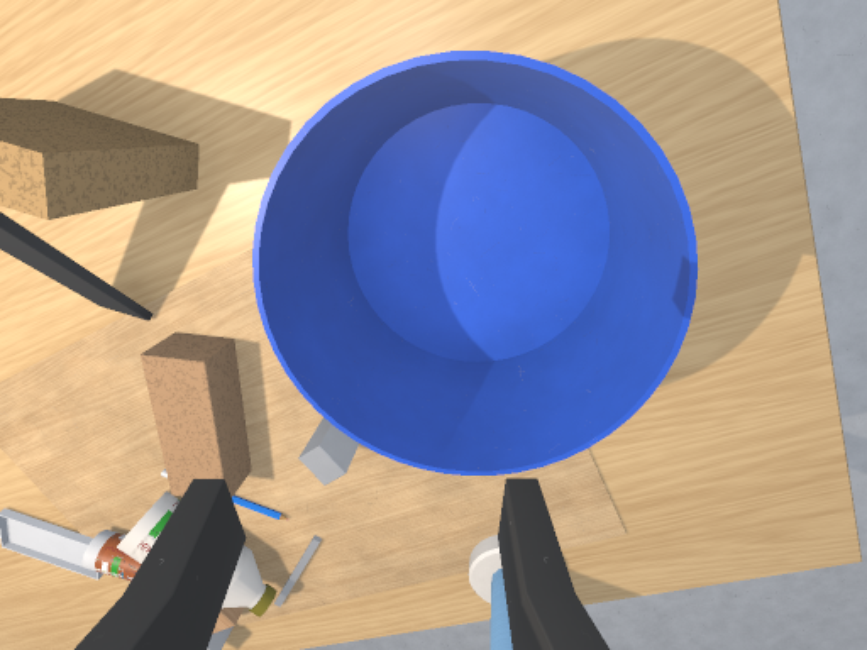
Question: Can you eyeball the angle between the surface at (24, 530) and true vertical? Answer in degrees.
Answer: 83°

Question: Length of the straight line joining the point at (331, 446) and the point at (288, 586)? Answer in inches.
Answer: 10.5 in

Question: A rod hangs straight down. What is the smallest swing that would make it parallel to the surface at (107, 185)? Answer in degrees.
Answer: 0°

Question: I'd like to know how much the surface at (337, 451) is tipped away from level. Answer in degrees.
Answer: 89°

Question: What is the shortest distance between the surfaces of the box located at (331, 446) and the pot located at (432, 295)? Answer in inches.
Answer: 3.4 in

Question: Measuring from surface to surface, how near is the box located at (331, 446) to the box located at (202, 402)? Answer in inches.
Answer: 3.2 in

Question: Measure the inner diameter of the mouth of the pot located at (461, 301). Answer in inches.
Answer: 9.0 in

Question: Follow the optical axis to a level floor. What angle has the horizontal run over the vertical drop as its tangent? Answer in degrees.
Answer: 24°

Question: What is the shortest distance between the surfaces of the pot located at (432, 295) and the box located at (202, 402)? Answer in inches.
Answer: 4.9 in

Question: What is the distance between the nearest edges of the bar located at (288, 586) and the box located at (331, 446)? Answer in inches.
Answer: 5.4 in

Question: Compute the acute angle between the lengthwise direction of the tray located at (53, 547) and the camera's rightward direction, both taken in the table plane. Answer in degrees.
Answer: 17°

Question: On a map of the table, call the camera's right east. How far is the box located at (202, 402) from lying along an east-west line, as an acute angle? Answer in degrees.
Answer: 87°

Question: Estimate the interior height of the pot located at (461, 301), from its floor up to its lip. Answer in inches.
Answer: 5.0 in

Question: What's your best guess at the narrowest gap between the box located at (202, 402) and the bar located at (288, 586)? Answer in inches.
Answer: 4.1 in

